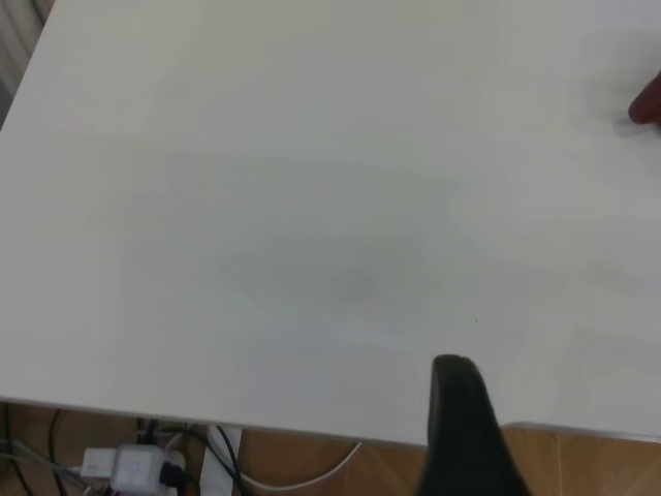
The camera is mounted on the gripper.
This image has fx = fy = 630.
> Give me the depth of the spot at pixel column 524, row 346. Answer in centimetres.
approx. 49.1 centimetres
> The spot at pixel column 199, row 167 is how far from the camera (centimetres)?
approx. 55.1 centimetres
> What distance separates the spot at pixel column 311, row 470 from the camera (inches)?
approx. 49.4 inches
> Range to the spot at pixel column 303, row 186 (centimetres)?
approx. 54.7 centimetres
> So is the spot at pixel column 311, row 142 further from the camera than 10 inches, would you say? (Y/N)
Y
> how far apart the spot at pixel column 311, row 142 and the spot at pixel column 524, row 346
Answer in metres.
approx. 0.252 metres
